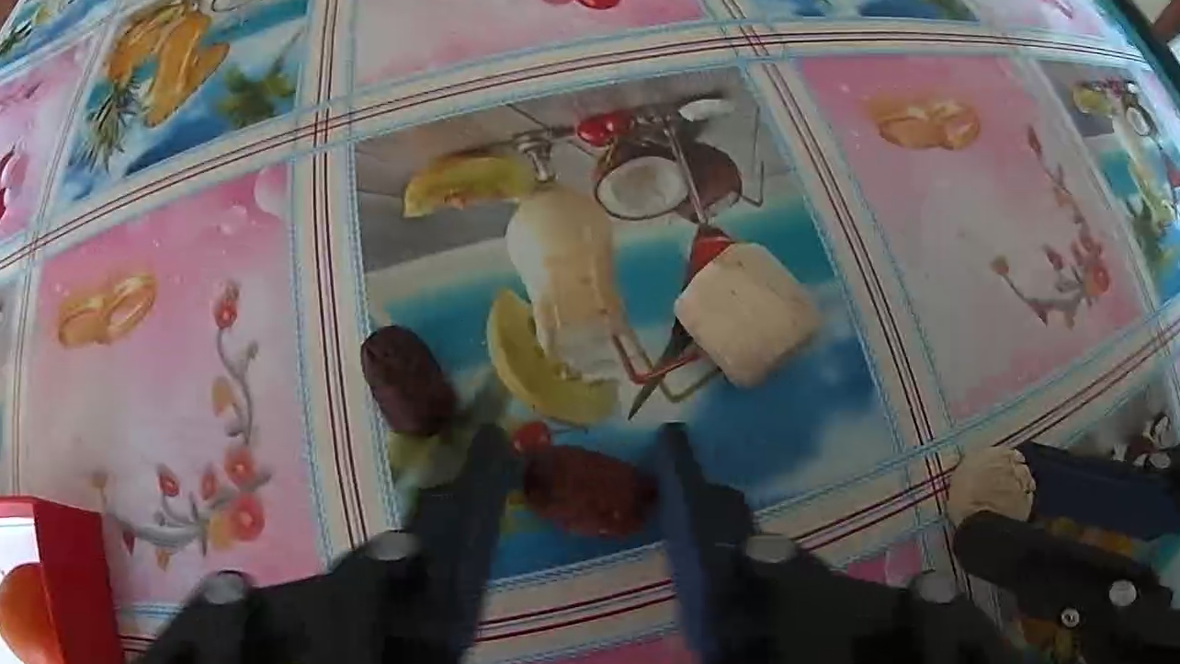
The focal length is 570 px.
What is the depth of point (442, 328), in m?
0.14
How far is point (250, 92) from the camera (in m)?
0.17
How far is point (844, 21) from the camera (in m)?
0.18
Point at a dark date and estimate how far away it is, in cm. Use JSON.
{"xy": [404, 381], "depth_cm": 12.0}
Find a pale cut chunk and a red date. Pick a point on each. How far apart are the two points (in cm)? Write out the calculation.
Pale cut chunk: pixel (744, 316), depth ≈ 11.5 cm
Red date: pixel (584, 488), depth ≈ 11.2 cm
Offset in the image plane ≈ 4.9 cm
Depth offset = 11.5 - 11.2 = 0.3 cm
Total distance = sqrt(offset in the image plane^2 + depth offset^2) = sqrt(4.9^2 + 0.3^2) = 4.9 cm
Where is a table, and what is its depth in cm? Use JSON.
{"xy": [859, 174], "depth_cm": 15.4}
